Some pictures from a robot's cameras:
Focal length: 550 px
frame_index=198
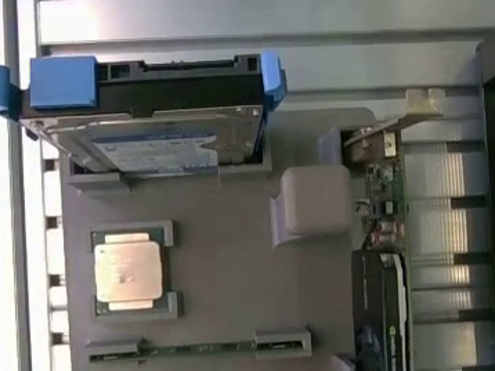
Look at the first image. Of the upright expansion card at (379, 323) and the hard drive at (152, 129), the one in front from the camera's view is the hard drive.
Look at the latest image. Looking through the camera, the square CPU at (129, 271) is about 35 cm away.
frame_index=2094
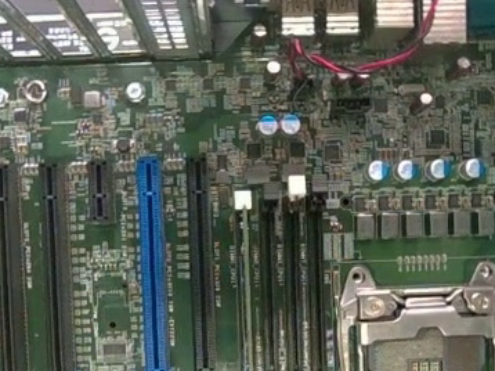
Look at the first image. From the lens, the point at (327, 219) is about 23 cm away.
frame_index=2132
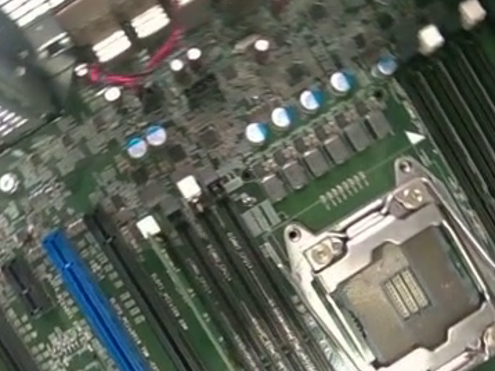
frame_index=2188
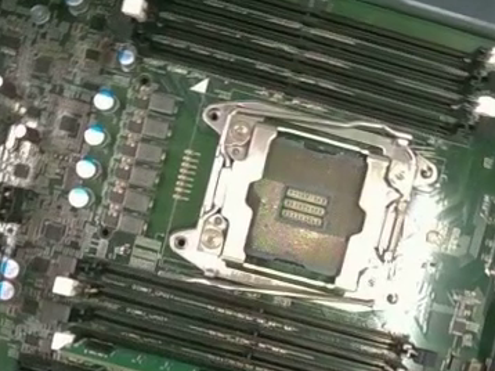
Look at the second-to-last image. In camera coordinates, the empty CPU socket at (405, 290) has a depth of 23 cm.
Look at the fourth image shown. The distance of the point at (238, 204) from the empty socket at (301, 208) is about 3 cm.
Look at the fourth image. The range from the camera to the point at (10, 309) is 23 cm.
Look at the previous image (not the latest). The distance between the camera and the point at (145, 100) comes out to 22 cm.
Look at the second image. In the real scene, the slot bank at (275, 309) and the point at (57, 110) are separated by 13 cm, point to point.
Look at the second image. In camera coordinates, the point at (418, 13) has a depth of 22 cm.
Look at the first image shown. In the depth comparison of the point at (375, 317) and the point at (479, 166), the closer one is the point at (375, 317).
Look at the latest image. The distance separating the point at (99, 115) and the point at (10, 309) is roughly 9 cm.
